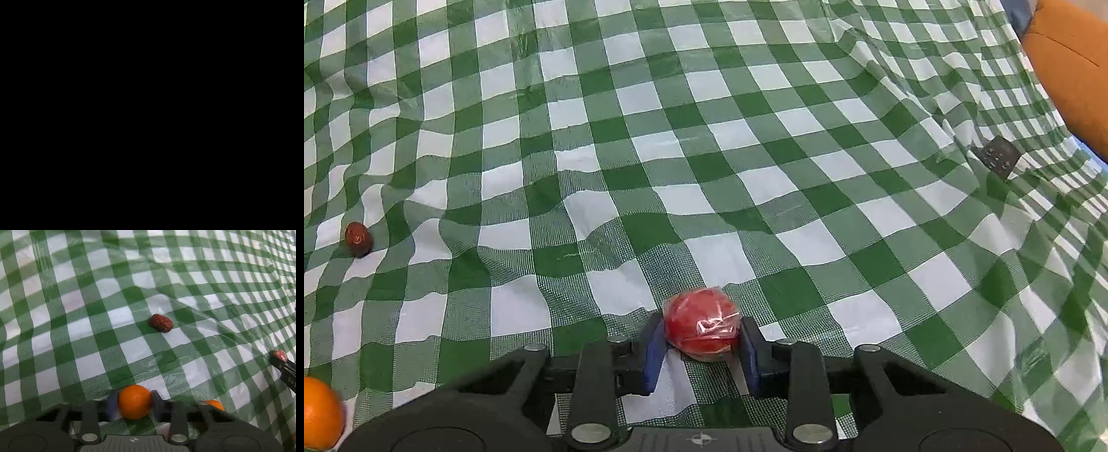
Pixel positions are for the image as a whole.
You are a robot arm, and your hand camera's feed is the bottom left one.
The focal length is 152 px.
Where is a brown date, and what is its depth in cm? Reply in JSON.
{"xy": [161, 323], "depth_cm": 20.0}
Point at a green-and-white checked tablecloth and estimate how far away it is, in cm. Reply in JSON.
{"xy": [91, 306], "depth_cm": 21.5}
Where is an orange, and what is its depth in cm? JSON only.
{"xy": [134, 402], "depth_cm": 13.5}
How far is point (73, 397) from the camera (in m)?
0.161
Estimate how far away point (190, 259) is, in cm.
24.9
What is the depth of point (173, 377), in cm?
17.8
